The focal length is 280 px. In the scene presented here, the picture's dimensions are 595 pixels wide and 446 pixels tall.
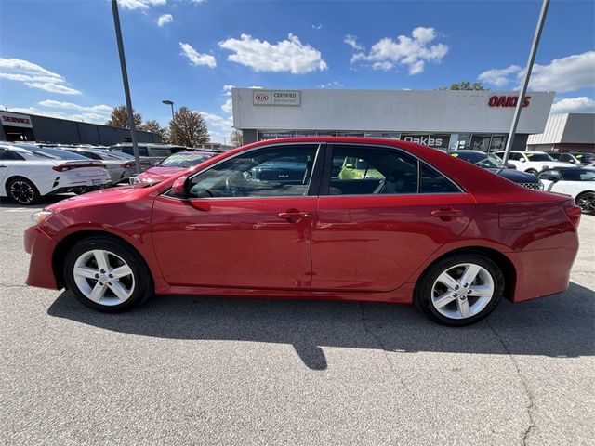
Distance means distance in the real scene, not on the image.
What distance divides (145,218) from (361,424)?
223 cm

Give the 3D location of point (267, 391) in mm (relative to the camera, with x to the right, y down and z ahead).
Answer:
(-202, 1129, 1865)

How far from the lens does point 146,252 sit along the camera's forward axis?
2482mm

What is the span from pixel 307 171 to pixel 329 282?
3.31 ft

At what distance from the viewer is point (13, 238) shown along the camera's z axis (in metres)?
4.75

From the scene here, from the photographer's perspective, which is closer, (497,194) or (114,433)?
(114,433)

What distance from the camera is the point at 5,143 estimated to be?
767cm

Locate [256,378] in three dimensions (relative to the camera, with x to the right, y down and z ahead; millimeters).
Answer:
(-292, 1100, 1969)

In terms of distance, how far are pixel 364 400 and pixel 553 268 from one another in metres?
2.06

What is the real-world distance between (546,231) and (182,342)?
126 inches

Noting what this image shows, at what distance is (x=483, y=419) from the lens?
5.57 ft

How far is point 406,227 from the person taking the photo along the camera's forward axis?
230cm

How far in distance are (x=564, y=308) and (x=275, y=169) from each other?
3.35 meters

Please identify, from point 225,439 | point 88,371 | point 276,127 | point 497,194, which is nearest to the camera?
point 225,439

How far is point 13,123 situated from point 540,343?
3821 cm

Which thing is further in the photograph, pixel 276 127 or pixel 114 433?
pixel 276 127

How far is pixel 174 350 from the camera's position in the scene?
2.22m

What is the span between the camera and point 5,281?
3244 mm

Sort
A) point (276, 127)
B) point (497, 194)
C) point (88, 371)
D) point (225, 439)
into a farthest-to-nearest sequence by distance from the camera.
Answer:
point (276, 127) > point (497, 194) > point (88, 371) > point (225, 439)

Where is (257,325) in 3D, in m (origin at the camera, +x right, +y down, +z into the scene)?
(-0.37, 0.94, 2.54)

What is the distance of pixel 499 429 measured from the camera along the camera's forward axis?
163cm

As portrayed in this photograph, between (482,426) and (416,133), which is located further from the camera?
(416,133)

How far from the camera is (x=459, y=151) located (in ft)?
37.7
